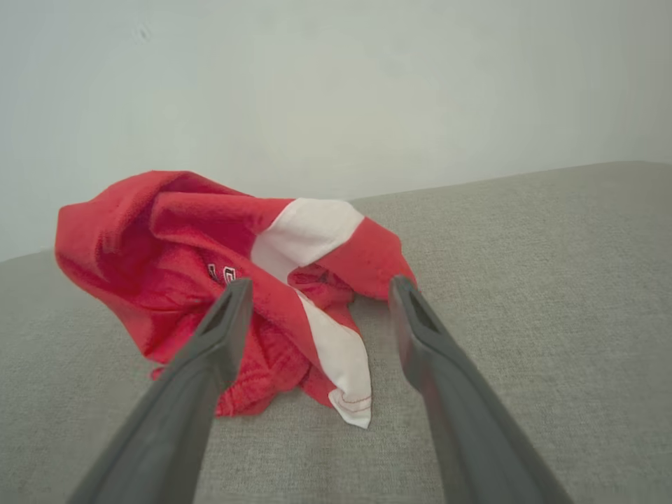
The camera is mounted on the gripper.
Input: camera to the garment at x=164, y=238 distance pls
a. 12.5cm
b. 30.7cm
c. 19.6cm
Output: c
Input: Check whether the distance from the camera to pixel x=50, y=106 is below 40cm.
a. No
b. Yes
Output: a
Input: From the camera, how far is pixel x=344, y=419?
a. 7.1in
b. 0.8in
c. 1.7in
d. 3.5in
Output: a
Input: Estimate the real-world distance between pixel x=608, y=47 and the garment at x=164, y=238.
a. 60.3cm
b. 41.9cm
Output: a
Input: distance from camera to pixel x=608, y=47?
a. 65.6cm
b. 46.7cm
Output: b
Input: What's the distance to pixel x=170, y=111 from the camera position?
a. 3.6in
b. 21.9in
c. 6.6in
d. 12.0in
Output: b
